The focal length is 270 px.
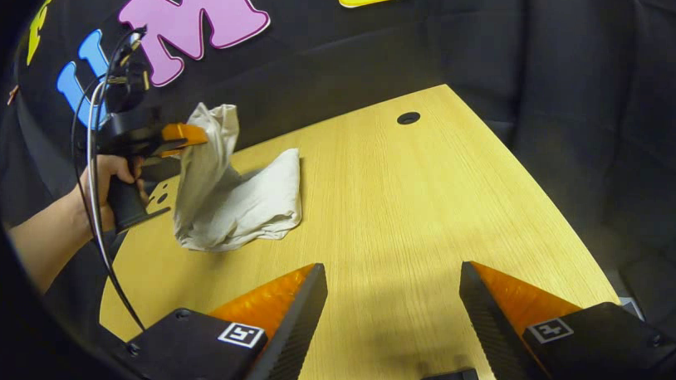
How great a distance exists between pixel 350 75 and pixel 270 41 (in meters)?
0.226

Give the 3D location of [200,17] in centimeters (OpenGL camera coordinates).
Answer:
(-34.7, 41.5, -42.4)

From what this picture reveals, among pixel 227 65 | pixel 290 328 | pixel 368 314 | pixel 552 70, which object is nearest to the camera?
pixel 290 328

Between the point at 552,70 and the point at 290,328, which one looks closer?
the point at 290,328

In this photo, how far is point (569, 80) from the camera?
362 mm

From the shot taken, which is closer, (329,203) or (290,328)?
(290,328)

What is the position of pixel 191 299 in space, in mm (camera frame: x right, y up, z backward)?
(-301, -252, -428)

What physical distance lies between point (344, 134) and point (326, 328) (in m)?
0.484

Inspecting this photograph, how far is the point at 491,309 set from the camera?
0.091 m

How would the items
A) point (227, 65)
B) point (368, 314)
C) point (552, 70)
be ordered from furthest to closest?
point (227, 65)
point (552, 70)
point (368, 314)

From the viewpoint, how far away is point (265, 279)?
40.3cm

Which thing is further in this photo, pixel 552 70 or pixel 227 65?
pixel 227 65

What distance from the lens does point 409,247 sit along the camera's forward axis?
337 millimetres

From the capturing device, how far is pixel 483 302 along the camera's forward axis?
0.099 meters

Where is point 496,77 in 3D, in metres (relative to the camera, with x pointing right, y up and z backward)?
(0.393, 0.318, -0.525)

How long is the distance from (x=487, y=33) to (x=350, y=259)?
2.055ft

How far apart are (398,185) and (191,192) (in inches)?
15.22

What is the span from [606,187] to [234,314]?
75.7 cm

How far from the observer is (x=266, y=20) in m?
0.459

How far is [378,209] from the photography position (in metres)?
0.415

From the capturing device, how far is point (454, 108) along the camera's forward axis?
1.719ft

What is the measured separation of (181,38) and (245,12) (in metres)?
0.183

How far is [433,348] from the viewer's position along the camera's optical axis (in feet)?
0.740
